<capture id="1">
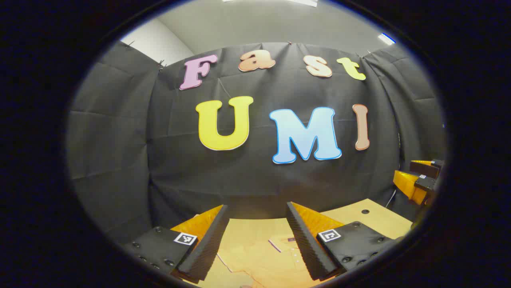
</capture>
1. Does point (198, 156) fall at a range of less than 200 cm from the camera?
Yes
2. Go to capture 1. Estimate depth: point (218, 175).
71.4 cm
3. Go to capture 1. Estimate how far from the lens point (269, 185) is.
68.1 cm
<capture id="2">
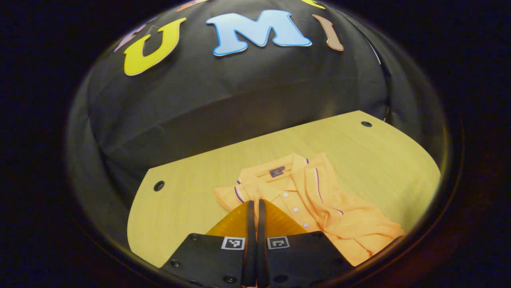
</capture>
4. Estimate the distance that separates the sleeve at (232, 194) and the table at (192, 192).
16.3 cm
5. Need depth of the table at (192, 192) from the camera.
31.3 cm
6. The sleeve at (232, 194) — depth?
23.4 cm
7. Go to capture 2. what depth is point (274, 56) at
37.0 cm
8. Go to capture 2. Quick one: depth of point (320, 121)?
51.8 cm
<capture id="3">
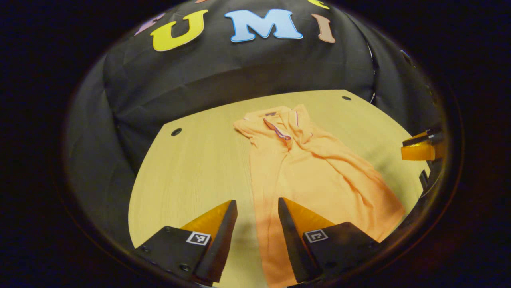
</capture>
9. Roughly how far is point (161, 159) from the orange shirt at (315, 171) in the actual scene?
50.1 cm
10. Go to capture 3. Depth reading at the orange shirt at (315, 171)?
25.3 cm
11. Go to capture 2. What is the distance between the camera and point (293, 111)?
50.0 cm
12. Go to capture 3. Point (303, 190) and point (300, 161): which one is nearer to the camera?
Point (303, 190)
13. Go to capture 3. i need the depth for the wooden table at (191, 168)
32.2 cm
